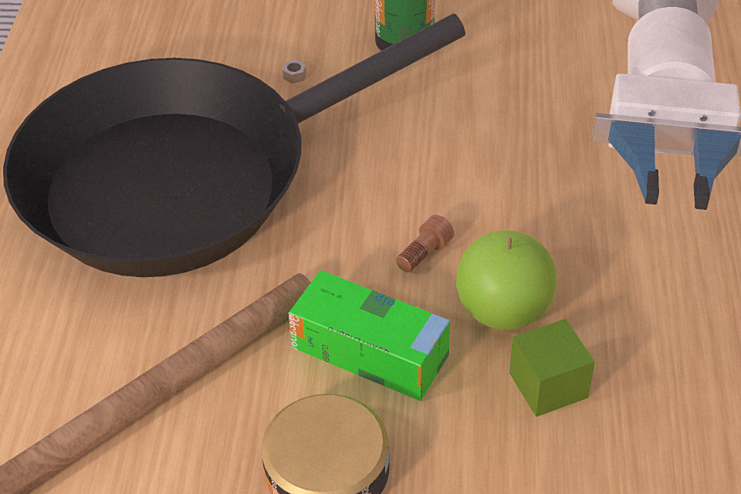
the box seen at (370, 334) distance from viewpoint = 0.895 m
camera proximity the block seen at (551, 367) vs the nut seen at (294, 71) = the block
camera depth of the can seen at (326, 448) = 0.839 m
